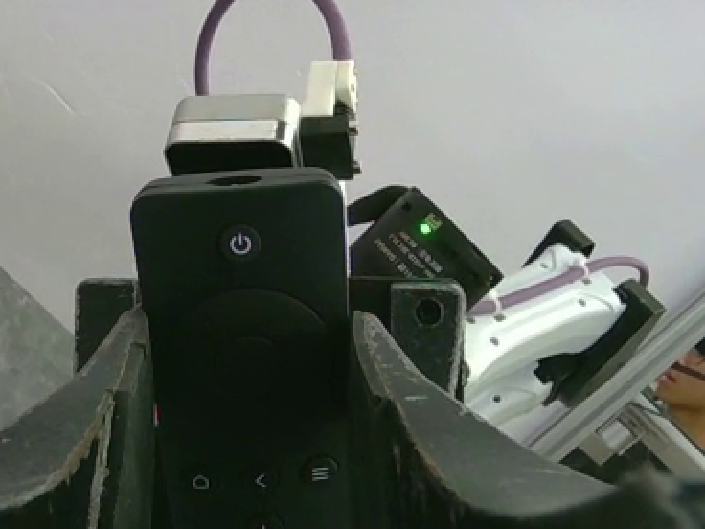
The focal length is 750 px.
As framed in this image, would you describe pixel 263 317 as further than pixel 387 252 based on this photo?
No

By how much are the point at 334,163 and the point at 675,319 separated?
2.401 ft

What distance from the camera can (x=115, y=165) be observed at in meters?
0.79

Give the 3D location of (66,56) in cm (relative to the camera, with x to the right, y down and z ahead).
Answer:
(-30.3, -22.0, 75.9)

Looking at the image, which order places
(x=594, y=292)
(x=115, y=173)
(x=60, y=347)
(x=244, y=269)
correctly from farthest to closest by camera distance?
(x=115, y=173), (x=60, y=347), (x=594, y=292), (x=244, y=269)

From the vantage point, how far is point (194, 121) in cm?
22.6

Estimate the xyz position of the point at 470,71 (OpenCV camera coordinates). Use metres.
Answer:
(0.122, -0.203, 0.800)

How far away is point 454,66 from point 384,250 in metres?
0.53

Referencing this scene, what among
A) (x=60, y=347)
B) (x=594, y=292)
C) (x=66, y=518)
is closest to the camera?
(x=66, y=518)

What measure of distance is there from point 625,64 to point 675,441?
0.55 meters

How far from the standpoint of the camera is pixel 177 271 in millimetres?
136

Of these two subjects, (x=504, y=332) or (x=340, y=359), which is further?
(x=504, y=332)

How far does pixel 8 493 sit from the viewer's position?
0.07 meters

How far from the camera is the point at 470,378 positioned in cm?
42.5

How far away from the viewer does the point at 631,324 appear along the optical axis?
540mm

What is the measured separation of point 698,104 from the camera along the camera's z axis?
0.83 m

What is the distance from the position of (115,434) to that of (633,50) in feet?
2.70

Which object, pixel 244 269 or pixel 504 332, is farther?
pixel 504 332

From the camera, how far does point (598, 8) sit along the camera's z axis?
79.6 cm

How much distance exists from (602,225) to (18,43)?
65.7 centimetres

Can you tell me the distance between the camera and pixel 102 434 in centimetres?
8.8

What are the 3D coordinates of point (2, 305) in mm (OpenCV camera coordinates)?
(-341, 41, 702)

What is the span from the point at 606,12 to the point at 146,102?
1.605 ft
